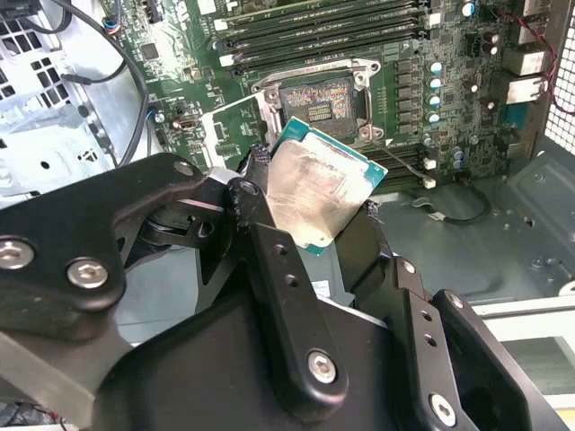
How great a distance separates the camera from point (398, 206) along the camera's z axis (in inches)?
13.07

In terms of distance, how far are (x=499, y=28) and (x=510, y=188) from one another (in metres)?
0.118

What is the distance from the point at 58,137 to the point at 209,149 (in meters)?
0.120

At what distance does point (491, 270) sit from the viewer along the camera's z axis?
0.248 metres

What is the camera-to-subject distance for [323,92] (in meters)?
0.284

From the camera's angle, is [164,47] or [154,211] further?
[164,47]

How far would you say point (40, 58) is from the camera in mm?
273

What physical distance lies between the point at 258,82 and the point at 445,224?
7.61 inches

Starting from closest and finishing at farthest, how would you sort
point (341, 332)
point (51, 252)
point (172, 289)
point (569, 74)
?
point (51, 252)
point (341, 332)
point (569, 74)
point (172, 289)

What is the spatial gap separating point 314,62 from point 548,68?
0.165m

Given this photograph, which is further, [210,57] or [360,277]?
[210,57]

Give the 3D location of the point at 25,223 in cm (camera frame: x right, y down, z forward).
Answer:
(-4.6, 0.2, 6.2)

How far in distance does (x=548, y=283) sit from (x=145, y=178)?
0.245 metres

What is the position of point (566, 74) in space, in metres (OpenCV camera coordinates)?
(0.185, -0.092, 0.232)

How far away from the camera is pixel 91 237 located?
6.7 cm

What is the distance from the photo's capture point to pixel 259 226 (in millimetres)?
91

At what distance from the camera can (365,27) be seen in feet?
0.847

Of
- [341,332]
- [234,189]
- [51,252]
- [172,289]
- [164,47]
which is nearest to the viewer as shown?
[51,252]

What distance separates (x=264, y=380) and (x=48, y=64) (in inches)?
12.66

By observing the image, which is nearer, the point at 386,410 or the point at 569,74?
the point at 386,410

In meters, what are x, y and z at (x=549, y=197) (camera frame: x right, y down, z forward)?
(0.181, -0.011, 0.242)

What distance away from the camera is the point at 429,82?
277mm

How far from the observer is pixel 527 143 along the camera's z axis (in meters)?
0.282
